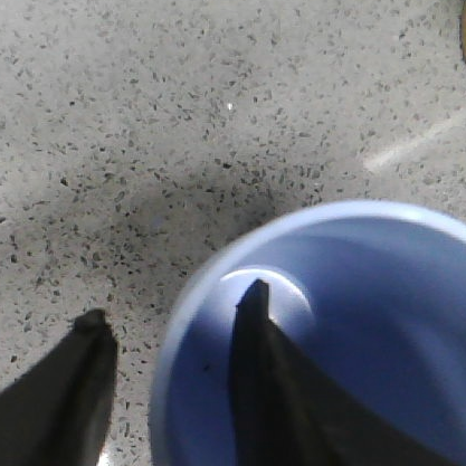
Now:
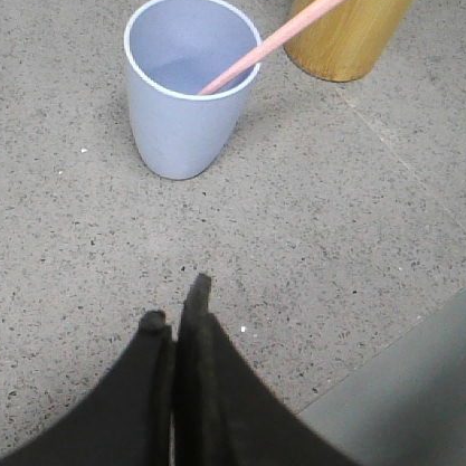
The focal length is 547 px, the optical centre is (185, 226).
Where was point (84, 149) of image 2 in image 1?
hidden
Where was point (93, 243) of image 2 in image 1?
out of view
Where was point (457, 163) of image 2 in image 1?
out of view
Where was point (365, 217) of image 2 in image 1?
out of view
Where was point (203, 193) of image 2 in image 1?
hidden
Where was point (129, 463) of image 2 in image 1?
on the gripper
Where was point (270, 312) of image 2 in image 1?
out of view
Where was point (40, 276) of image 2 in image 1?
out of view
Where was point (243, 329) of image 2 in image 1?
out of view
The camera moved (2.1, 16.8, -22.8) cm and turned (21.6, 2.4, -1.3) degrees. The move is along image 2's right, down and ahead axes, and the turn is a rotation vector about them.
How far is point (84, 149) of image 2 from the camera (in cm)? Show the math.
Same point in image 1: hidden, so can't triangulate
Depth by eye ≈ 39.5 cm
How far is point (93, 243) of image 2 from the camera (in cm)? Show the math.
Same point in image 1: out of view, so can't triangulate
Depth by eye ≈ 36.3 cm
